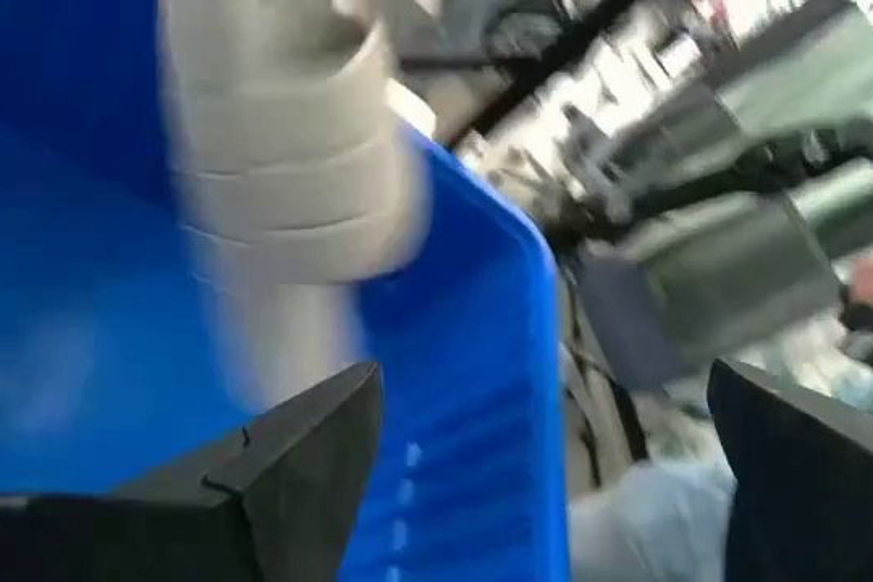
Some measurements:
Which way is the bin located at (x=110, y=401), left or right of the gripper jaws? The bin located at (x=110, y=401)? left.
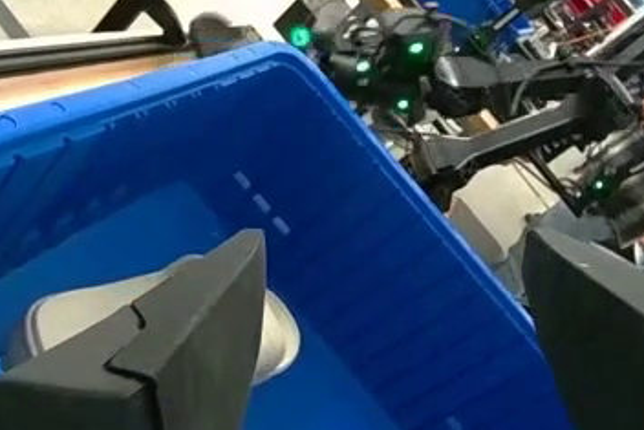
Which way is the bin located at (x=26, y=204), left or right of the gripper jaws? The bin located at (x=26, y=204)? left.
